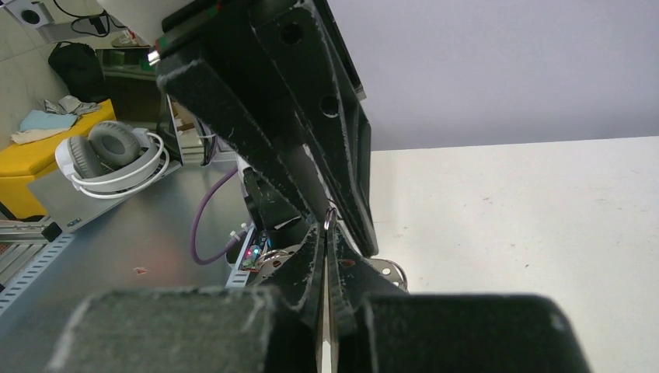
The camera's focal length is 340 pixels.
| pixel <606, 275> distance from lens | 398 mm |
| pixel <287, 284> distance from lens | 81 mm |
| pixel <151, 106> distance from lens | 728 mm |
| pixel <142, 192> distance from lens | 686 mm |
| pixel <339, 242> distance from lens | 115 mm |
